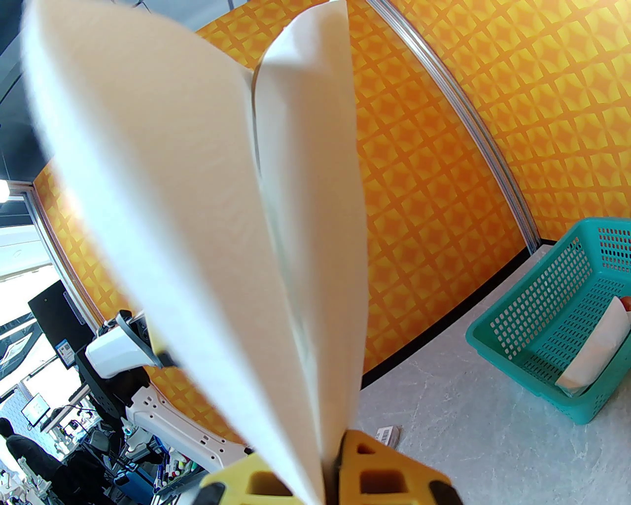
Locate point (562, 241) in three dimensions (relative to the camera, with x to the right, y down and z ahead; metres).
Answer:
(0.424, -0.050, 0.452)

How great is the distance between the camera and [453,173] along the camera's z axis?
2.302 ft

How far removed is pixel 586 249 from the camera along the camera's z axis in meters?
0.449

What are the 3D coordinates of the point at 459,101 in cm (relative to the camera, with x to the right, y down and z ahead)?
(33.0, -39.6, 64.4)

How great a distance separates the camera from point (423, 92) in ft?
2.164

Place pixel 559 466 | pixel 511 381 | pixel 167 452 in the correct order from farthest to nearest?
1. pixel 167 452
2. pixel 511 381
3. pixel 559 466

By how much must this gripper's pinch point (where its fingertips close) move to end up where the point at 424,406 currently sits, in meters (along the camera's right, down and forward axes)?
(0.181, 0.186, 0.428)

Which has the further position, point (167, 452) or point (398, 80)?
point (167, 452)

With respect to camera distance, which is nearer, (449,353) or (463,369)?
(463,369)

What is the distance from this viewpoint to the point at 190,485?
0.656m

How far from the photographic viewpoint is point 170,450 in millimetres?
818

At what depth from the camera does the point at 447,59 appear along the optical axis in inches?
23.51

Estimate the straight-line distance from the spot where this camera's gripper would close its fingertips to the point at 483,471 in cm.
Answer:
37.6

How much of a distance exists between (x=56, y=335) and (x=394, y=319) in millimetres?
877

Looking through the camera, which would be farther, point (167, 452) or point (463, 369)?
point (167, 452)

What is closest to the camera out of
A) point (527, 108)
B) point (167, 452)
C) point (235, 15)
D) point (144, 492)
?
point (527, 108)

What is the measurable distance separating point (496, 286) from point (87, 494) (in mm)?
2755

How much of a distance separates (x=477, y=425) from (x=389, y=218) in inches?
18.16

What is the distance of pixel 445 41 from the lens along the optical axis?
1.818 ft

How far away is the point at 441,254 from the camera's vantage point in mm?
729

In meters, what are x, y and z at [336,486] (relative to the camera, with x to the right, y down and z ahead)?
(0.004, 0.048, 0.062)

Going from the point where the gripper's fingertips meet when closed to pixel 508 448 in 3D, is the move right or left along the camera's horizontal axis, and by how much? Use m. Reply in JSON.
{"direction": "right", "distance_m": 0.246}

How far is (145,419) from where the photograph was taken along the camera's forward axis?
15.57 inches

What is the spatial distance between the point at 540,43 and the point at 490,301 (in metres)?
0.547

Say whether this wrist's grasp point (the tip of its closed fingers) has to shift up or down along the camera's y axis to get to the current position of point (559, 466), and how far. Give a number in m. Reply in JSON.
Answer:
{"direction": "down", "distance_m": 0.179}

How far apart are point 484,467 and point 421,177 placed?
1.943 ft

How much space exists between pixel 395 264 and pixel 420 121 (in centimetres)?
33.6
